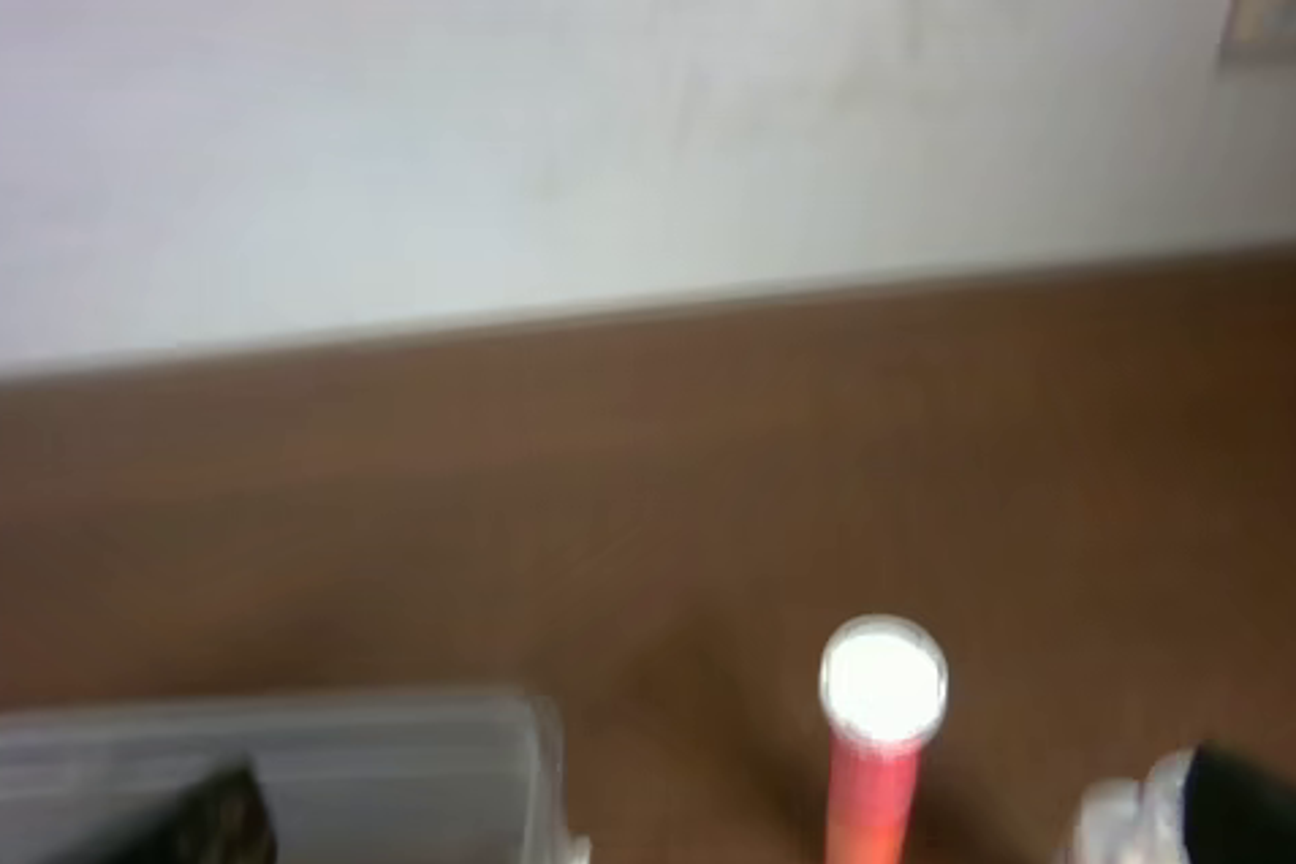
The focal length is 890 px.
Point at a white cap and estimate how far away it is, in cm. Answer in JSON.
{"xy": [881, 669], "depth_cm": 24.4}
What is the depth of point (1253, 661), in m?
0.393
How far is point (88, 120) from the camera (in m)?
0.537
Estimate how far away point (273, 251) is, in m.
0.601
